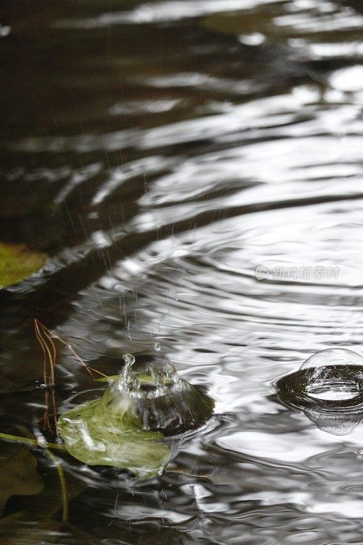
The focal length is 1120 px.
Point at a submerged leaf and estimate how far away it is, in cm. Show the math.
Position in the image: (112, 440)
Edges: (60, 419), (166, 463)
Size in pixels = sqrt((166 - 60)**2 + (463 - 419)**2) = 115 px
True size ~ 4.2 cm
Depth = focal length * true size / size in pixels = 1120 * 4.2 / 115 = 40.9 cm
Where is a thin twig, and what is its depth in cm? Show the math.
Position in the image: (62, 484)
Edges: (47, 448), (67, 520)
Size in pixels = sqrt((67 - 47)**2 + (520 - 448)**2) = 75 px
True size ~ 2.7 cm
Depth = focal length * true size / size in pixels = 1120 * 2.7 / 75 = 40.3 cm
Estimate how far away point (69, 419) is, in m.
0.426
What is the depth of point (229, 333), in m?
0.524
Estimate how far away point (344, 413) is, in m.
0.443
